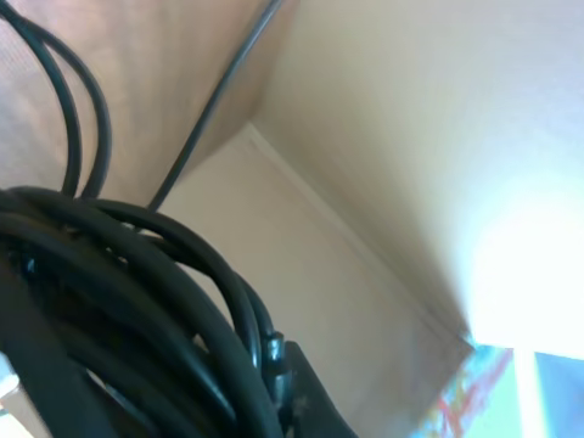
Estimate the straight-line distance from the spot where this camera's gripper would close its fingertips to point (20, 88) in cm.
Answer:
30.4

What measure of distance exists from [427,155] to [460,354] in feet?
1.91

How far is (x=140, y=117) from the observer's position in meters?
0.47

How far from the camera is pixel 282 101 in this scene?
776 mm

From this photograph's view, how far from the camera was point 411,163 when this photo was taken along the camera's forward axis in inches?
25.69

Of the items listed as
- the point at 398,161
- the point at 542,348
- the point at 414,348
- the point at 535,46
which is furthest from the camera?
the point at 414,348

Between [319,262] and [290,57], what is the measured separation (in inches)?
18.13

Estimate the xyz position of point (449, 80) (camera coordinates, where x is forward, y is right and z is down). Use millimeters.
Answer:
(498, 192, -169)

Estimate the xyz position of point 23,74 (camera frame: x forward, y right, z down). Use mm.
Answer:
(275, -198, -106)

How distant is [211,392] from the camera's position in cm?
6.8

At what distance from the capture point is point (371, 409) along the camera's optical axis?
2.963 ft

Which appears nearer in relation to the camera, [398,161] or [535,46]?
[535,46]

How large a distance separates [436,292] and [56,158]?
0.80 metres

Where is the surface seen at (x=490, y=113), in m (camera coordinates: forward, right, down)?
(0.491, 0.238, -0.126)

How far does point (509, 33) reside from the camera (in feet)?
1.34

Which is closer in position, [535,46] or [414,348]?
[535,46]

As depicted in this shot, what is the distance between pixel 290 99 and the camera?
2.470 ft

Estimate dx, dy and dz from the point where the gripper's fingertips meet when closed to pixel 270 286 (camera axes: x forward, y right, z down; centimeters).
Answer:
(79.4, -4.1, 11.8)

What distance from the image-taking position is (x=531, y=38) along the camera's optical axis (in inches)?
15.76

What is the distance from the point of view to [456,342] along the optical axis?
969mm

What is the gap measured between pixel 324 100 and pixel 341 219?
1.127 ft

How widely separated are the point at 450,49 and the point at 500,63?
5.7 centimetres

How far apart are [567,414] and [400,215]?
109.59 inches

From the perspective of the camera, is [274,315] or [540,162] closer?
[540,162]

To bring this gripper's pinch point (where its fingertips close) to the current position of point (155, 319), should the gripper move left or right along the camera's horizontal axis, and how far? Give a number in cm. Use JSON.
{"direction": "left", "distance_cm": 1.8}

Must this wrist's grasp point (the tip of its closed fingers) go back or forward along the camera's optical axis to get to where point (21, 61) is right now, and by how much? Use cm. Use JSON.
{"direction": "forward", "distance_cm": 17.0}

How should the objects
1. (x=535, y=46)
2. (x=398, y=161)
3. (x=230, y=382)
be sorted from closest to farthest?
(x=230, y=382) < (x=535, y=46) < (x=398, y=161)
